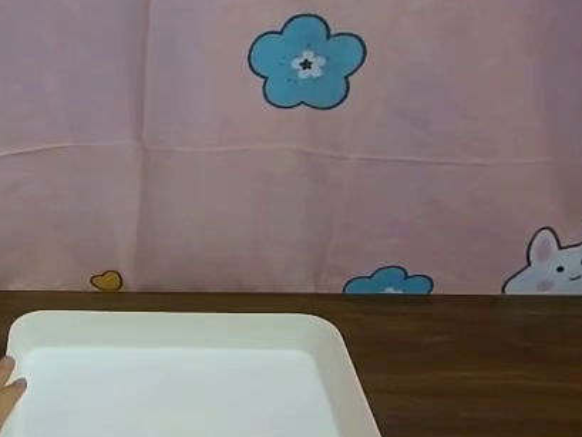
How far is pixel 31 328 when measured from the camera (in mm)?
511

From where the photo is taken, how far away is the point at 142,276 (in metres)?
0.636

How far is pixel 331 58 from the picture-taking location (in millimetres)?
541

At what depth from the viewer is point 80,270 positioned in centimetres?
61.4

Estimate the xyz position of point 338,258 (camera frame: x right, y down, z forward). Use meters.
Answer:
(0.041, 0.041, 0.673)

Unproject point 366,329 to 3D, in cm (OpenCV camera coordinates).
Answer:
(6.4, 11.0, 64.3)

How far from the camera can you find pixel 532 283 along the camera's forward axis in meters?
0.738

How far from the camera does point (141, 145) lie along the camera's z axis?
54.5cm

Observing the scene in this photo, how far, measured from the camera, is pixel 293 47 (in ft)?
1.754

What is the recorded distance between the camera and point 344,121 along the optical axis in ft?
1.893

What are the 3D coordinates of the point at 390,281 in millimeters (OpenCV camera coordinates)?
(91, 68, 700)

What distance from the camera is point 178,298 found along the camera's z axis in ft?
2.068
